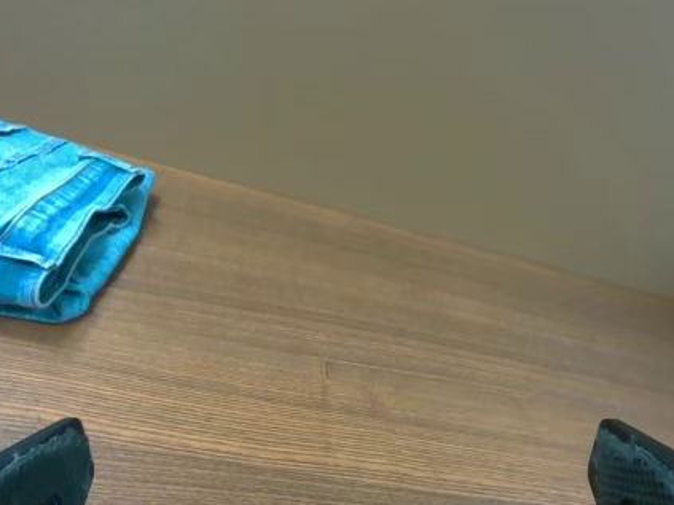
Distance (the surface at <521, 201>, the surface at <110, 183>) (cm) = 47.5
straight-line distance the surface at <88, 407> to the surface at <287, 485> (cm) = 11.9
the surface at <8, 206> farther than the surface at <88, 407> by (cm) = 5.0
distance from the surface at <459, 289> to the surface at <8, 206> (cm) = 41.7
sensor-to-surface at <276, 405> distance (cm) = 33.3
